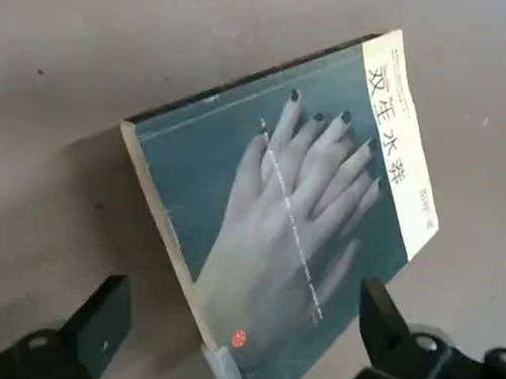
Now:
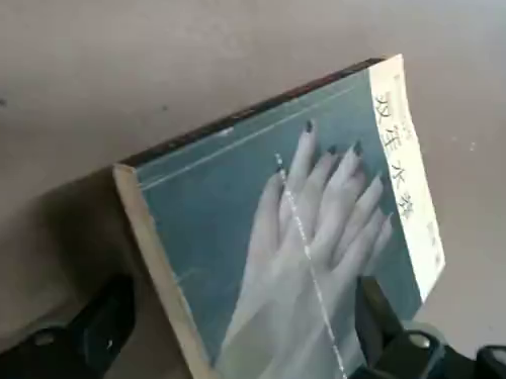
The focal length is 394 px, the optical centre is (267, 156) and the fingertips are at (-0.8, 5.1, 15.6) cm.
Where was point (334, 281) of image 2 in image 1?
[313, 230]
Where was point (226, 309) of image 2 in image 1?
[207, 239]
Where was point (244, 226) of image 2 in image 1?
[227, 176]
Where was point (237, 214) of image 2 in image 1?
[221, 166]
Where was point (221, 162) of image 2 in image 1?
[206, 123]
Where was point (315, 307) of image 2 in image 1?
[293, 251]
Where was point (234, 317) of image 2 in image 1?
[214, 246]
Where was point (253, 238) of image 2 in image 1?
[235, 186]
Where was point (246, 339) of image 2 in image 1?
[224, 265]
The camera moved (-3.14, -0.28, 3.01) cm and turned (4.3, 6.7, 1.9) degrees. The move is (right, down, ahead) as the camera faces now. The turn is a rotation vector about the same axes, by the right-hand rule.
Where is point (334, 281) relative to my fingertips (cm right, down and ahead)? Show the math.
Same point in image 1: (313, 230)
Lens distortion: small
With the camera's turn undone = (313, 230) rotated by (-4.3, -6.7, -1.9) degrees = (270, 260)
Parallax in x = 270 − 334 = -64 px
Pixels from centre = 270 − 267 = 3 px
Depth = (focal length × move right − pixels from centre × move ahead) / parallax = (394 × (-3.14) − 3 × 3.01) / (-64) = (-1237.16 − 9.03) / (-64) = -1246.19 / (-64) = 19.5 cm
Right of the camera = (x − centre x) × depth / focal length = (334 − 267) × 19.5 / 394 = 3.3 cm
Down from the camera = (y − centre y) × depth / focal length = (281 − 156) × 19.5 / 394 = 6.2 cm
From the fingertips = (right, down, depth) − fingertips = (3.3, 6.2, 19.5) − (-0.8, 5.1, 15.6) = (4.1, 1.1, 3.9) cm
Between the fingers? no
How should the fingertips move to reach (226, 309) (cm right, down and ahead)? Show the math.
Same point in image 1: (207, 239)
Lens distortion: small
With the camera's turn undone = (207, 239) rotated by (-4.3, -6.7, -1.9) degrees = (161, 276)
Parallax in x = 161 − 226 = -65 px
Pixels from centre = 161 − 267 = -106 px
Depth = (focal length × move right − pixels from centre × move ahead) / parallax = (394 × (-3.14) − (-106) × 3.01) / (-65) = (-1237.16 − (-319.06)) / (-65) = -918.1 / (-65) = 14.1 cm
Right of the camera = (x − centre x) × depth / focal length = (226 − 267) × 14.1 / 394 = -1.5 cm
Down from the camera = (y − centre y) × depth / focal length = (309 − 156) × 14.1 / 394 = 5.5 cm
From the fingertips = (right, down, depth) − fingertips = (-1.5, 5.5, 14.1) − (-0.8, 5.1, 15.6) = (-0.7, 0.4, -1.5) cm
Between the fingers? yes
